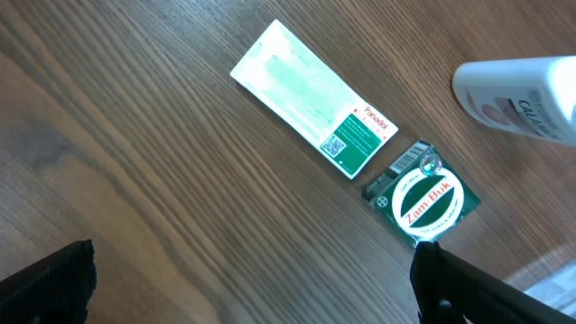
Operator: how far ahead of the gripper tips is the calamol bottle along its axis
Robot: 11.2 cm
Operator: how far is the white-and-green carton at pixel x=280, y=70 away from the gripper tips
Robot: 16.2 cm
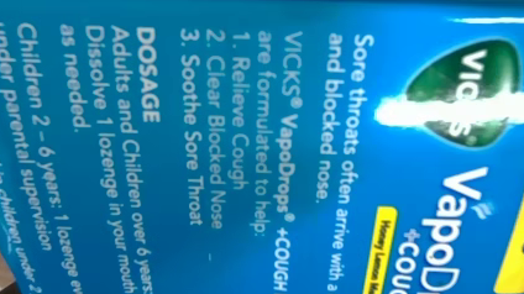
Operator: how far is the blue lozenge box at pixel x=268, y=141 away from the gripper tips
Robot: 5.7 cm
